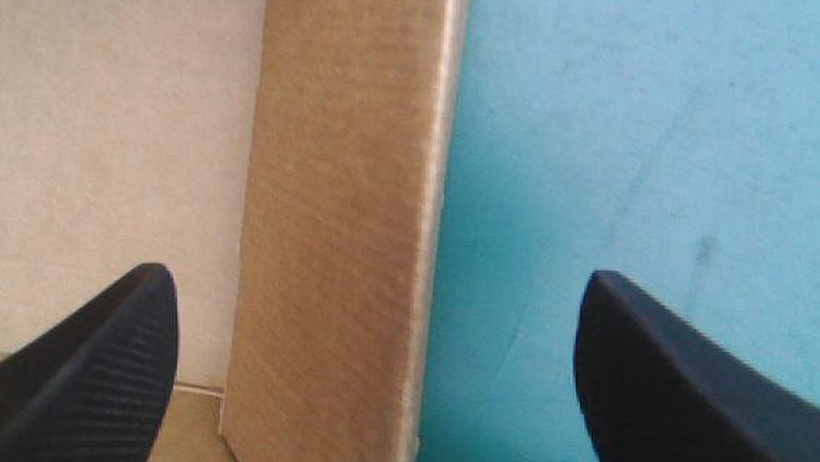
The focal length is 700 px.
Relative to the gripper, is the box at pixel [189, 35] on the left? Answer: yes
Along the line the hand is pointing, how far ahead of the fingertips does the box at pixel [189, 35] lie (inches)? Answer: 6.4
